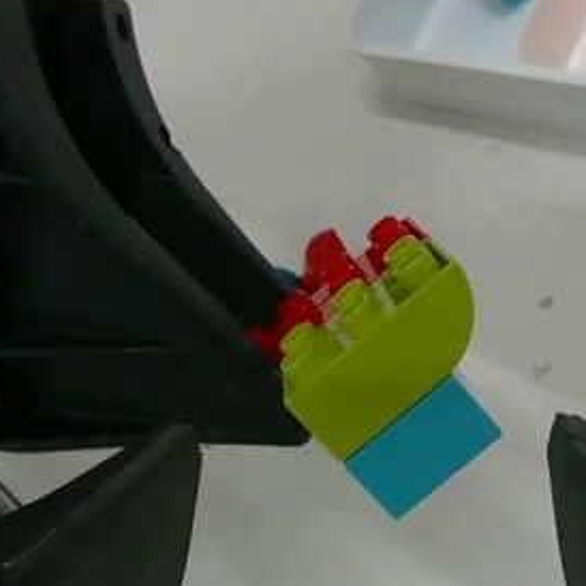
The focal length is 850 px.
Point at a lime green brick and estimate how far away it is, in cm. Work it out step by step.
Location: (347, 396)
Opposite edges: (295, 416), (464, 275)
Size in the image = √((464 - 295)² + (416 - 275)²) = 220 px
Actual size ≈ 4.7 cm
Distance = focal length × actual size / size in the image = 850 × 4.7 / 220 = 18.2 cm
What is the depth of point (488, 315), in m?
0.335
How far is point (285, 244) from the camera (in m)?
0.413
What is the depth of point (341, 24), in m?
0.444
